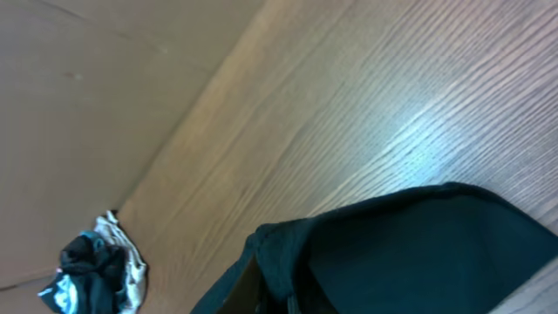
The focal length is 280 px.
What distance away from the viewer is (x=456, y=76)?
362mm

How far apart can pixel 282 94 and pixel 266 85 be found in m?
0.04

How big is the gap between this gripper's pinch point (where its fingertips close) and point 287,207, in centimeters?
40.0

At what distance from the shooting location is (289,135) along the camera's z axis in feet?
1.64

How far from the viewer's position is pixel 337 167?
0.44 metres

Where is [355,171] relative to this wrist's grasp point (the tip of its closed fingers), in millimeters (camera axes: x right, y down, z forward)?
(119, -12, 333)

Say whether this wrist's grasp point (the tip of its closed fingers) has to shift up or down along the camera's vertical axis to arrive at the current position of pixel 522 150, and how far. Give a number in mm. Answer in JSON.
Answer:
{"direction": "up", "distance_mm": 41}

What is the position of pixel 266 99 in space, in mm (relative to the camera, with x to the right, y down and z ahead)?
(-19, -107, 539)

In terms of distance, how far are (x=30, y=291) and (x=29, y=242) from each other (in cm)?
31.2

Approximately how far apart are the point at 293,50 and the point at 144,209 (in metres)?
0.55

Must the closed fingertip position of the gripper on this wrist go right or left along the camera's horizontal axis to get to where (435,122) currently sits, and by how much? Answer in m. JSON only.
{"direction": "right", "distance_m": 0.210}

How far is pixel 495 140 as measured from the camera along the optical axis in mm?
333

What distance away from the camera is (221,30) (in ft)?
1.83

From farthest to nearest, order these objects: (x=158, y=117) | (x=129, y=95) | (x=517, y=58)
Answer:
(x=158, y=117) → (x=129, y=95) → (x=517, y=58)

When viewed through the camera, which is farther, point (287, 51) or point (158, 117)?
point (158, 117)

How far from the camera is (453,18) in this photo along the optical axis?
369 millimetres

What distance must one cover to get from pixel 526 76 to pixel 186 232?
0.64m

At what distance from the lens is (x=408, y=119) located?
39.1 cm

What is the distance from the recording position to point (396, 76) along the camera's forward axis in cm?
40.6

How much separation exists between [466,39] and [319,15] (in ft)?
0.77

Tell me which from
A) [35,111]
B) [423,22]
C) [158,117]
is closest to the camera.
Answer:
[423,22]

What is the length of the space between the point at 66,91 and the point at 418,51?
568mm

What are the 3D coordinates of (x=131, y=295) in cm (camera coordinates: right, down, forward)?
(-34.7, 33.3, 66.9)

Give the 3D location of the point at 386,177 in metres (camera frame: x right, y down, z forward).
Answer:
(0.156, 0.030, 0.400)

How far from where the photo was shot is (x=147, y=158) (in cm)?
72.2

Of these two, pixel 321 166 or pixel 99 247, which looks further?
pixel 99 247
